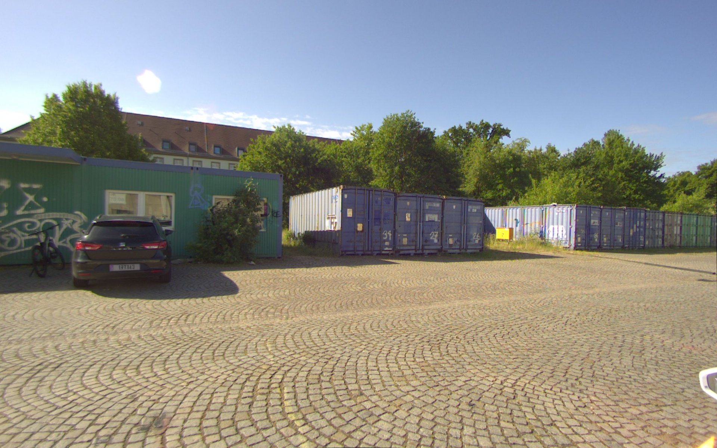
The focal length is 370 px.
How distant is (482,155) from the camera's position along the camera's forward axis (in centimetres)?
4840

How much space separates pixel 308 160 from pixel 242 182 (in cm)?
1916

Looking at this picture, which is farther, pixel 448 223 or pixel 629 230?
pixel 629 230

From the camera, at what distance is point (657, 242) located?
25841 mm

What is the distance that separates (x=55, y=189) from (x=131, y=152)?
26023 mm

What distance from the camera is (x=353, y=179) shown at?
36.5m

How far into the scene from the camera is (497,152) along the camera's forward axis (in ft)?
157

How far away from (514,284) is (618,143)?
2510 inches

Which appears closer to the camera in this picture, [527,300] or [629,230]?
[527,300]

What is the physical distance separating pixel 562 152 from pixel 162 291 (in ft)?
233

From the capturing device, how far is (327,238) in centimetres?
1534

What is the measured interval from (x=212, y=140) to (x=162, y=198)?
202 ft

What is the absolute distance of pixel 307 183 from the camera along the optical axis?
34.3 meters

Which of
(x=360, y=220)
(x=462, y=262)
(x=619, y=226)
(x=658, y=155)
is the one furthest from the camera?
(x=658, y=155)

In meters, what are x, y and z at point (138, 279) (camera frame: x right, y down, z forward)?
(-4.95, 1.14, 8.18)

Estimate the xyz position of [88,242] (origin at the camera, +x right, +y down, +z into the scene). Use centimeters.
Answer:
(-517, 29, 696)

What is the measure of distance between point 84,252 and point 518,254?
15.7 metres

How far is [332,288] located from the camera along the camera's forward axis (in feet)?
26.0

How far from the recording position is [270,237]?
1344cm

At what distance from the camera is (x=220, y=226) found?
11.8 m

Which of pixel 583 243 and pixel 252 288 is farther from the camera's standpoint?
pixel 583 243

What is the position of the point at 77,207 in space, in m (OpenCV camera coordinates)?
(-8.21, -0.55, 10.62)

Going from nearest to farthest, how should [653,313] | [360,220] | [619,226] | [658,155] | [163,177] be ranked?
[653,313] < [163,177] < [360,220] < [619,226] < [658,155]
